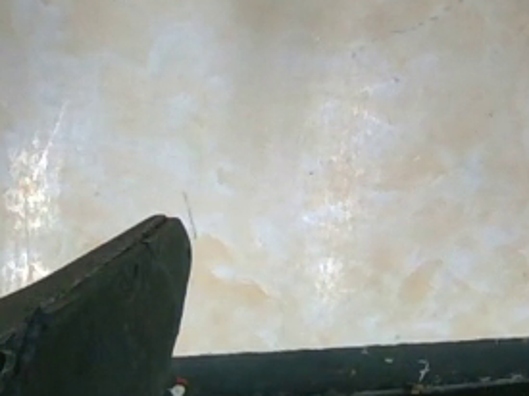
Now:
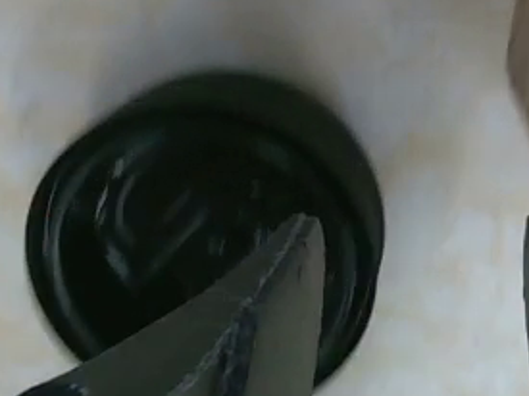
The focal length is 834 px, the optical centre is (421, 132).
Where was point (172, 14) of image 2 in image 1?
out of view
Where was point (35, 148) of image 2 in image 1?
out of view
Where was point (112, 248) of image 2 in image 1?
out of view
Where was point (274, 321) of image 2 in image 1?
on the gripper
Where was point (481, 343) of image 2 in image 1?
out of view
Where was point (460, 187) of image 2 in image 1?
out of view
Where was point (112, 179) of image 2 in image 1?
out of view
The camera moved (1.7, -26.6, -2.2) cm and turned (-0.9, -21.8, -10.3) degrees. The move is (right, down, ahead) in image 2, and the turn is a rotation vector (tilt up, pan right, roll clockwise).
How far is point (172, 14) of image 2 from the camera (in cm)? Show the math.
In image 1: out of view, so can't triangulate
Depth by eye: about 24.2 cm
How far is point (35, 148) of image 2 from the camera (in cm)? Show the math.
In image 1: out of view, so can't triangulate
Depth by eye: about 25.4 cm
